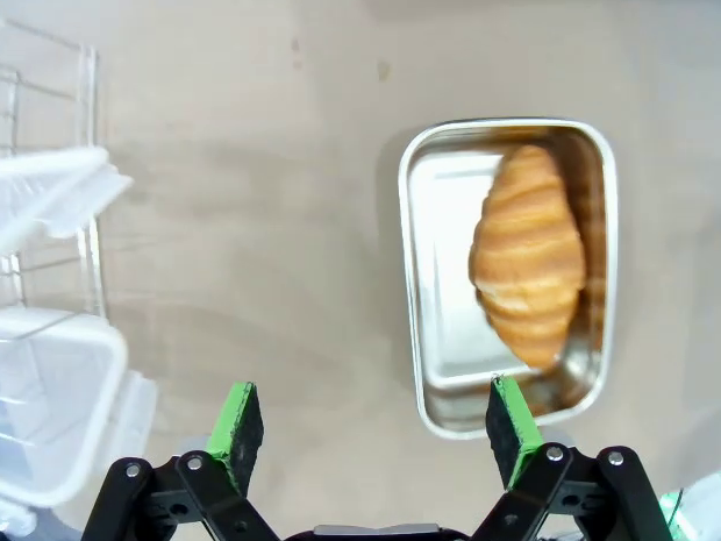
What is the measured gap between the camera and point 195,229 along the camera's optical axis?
0.268 meters

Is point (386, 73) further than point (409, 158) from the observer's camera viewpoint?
Yes

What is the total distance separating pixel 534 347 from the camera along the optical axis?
25.7 cm

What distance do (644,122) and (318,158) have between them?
0.246 meters

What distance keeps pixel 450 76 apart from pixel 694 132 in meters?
0.219

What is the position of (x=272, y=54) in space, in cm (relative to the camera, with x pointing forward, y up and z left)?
(24.4, 13.9, 5.7)

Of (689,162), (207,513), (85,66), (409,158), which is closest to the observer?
(207,513)

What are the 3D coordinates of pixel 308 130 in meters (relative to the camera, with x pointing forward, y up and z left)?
(0.255, 0.088, 0.033)

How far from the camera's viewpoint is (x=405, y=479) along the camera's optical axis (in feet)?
1.020

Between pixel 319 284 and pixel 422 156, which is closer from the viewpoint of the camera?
pixel 422 156

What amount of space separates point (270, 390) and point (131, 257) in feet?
0.454

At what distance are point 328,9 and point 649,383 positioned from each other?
39.0cm

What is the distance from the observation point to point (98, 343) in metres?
0.233

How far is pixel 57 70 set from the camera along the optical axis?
238mm

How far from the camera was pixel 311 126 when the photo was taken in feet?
0.836

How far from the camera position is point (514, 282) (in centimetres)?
23.6

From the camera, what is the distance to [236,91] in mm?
249
